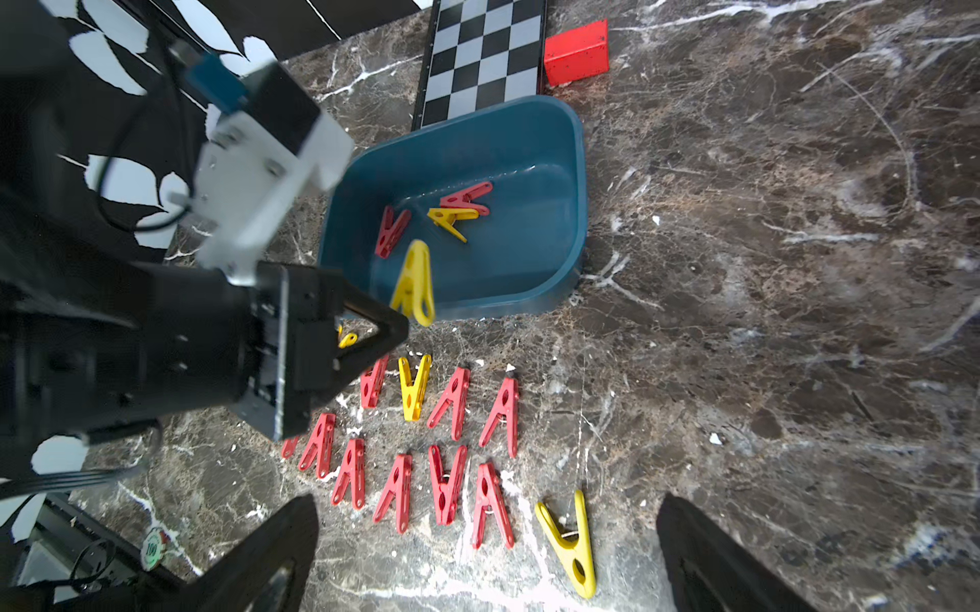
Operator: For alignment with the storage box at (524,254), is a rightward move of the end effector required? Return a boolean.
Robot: True
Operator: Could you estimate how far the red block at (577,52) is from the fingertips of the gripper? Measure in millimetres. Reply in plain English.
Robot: Around 372 millimetres, I'd say.
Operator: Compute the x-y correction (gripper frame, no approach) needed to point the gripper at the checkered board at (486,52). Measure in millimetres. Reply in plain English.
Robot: The gripper should go 2 millimetres left and 157 millimetres up.
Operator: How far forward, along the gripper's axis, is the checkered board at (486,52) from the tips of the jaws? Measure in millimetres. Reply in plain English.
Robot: 382 millimetres or so.
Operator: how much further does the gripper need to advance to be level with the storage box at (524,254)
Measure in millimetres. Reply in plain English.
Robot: The storage box at (524,254) is 241 millimetres ahead.
